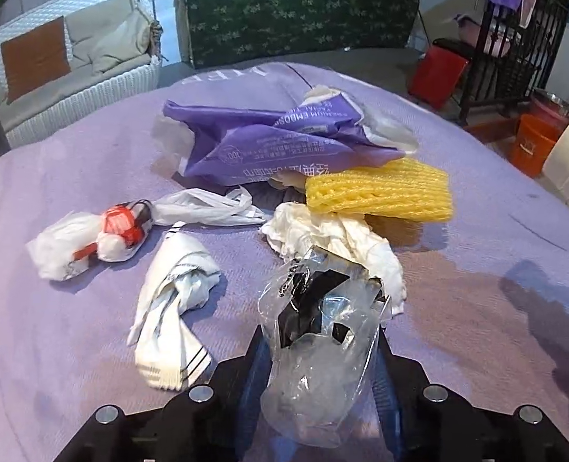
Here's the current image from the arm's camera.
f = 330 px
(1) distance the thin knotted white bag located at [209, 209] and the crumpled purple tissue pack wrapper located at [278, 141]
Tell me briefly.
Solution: 6.7 cm
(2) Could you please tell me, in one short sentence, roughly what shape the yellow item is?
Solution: It is roughly a long, rounded rectangle.
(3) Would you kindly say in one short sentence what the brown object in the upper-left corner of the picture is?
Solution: It is a cushion.
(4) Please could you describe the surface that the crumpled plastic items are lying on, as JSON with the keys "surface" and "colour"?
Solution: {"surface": "covered table", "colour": "light purple"}
